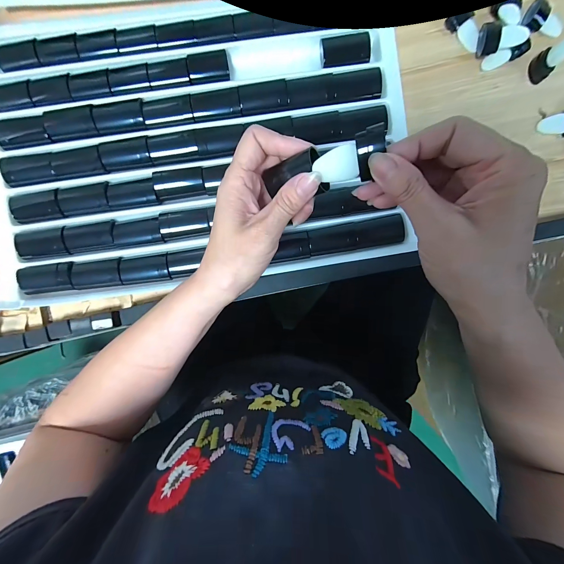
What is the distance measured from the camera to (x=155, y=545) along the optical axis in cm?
15.4

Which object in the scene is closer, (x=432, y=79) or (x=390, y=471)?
(x=390, y=471)

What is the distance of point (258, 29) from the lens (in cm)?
31.5

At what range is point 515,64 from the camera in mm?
335

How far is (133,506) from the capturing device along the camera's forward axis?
7.09 inches

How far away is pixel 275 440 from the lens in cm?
21.6

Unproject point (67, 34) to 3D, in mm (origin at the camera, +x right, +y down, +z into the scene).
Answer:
(-255, -294, 311)

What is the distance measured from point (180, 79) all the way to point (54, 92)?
0.149 metres

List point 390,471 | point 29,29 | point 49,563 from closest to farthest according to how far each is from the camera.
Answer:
point 49,563
point 390,471
point 29,29

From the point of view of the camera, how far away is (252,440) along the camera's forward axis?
0.212 metres

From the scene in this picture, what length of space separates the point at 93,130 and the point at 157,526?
1.285 ft

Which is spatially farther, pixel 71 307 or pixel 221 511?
pixel 71 307

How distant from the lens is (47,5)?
315 millimetres

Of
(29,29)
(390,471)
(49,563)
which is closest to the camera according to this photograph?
(49,563)

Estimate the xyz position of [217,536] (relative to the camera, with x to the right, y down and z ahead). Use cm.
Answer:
(-3.9, 15.5, 16.0)

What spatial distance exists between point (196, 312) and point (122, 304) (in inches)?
7.00

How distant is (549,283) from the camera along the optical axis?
2.042ft

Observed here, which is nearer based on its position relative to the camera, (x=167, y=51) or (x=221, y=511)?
(x=221, y=511)

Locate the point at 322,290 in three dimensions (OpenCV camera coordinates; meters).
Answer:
(0.081, 0.017, 0.518)

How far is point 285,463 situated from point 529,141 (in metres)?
0.469

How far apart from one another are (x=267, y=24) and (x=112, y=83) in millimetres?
197

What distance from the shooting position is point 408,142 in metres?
0.160

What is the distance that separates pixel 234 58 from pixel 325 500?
1.485 feet
